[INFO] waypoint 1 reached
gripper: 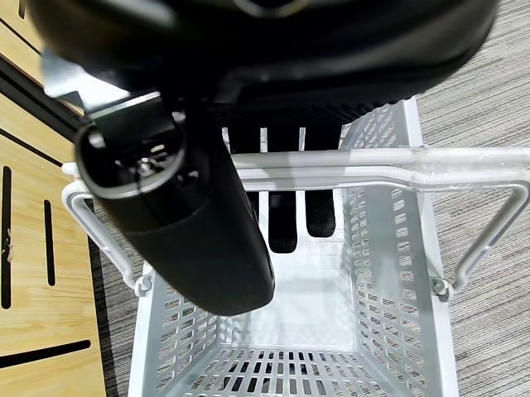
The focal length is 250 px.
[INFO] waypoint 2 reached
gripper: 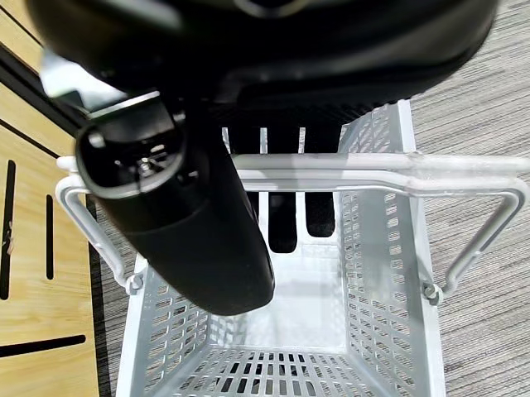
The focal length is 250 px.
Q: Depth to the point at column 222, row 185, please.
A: 63 mm
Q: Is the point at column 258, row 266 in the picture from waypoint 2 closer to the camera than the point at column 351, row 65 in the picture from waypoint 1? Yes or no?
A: no
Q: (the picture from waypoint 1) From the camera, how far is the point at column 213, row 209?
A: 63 mm
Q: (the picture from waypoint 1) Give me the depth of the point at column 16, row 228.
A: 472 mm
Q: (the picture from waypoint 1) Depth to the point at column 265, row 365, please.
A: 322 mm
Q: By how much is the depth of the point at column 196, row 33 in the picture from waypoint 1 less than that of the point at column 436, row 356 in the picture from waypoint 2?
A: 155 mm
